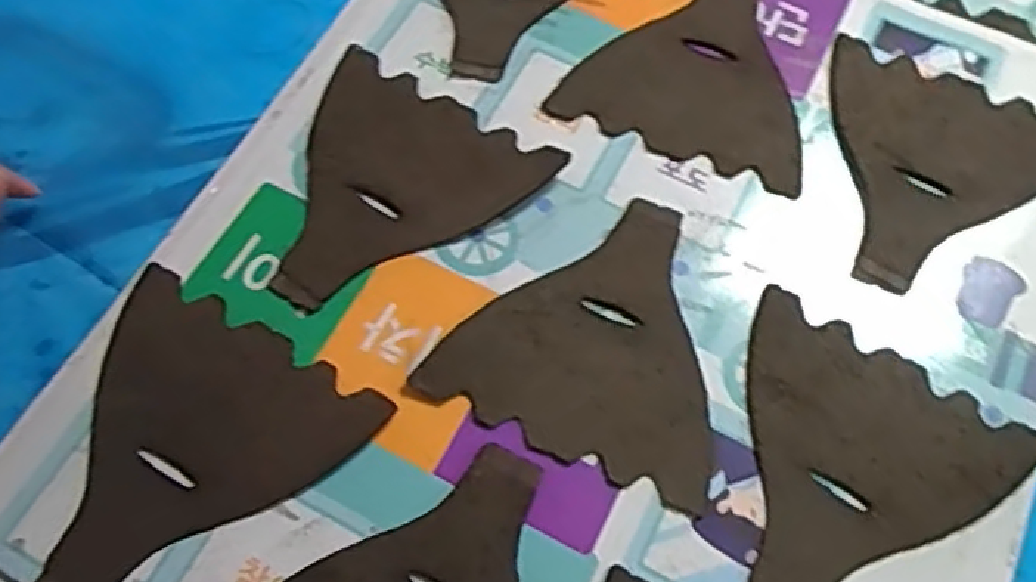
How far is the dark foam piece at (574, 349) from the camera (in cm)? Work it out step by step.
Edge pixels: (668, 208), (668, 507)
Actual size: about 13.5 cm
Apparent size = 507 - 208 = 299 px
Focal length: about 880 px
Depth = focal length * actual size / apparent size = 880 * 13.5 / 299 = 39.7 cm
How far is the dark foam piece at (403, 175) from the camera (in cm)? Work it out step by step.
Edge pixels: (413, 77), (297, 307)
Actual size: about 12.3 cm
Apparent size = sqrt((413 - 297)^2 + (307 - 77)^2) = 258 px
Depth = focal length * actual size / apparent size = 880 * 12.3 / 258 = 42.0 cm
